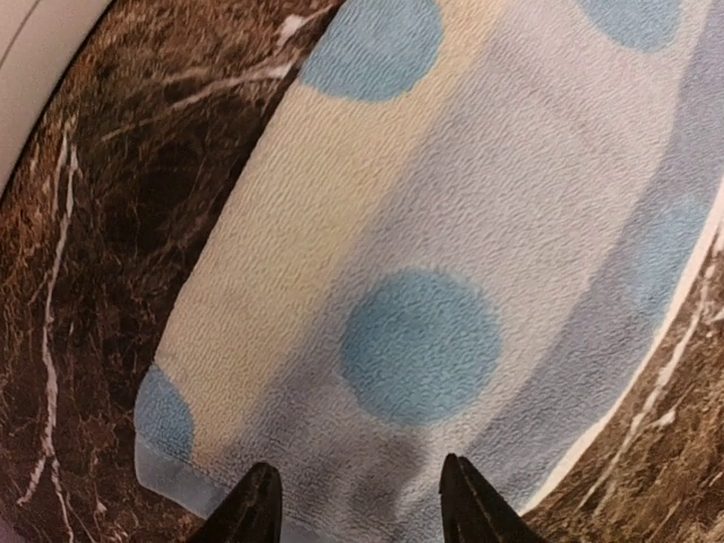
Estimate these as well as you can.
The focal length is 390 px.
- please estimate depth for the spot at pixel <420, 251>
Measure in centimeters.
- 10.3 centimetres.
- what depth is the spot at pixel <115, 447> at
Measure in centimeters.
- 13.1 centimetres.
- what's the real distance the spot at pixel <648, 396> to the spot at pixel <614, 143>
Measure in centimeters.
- 8.6 centimetres.
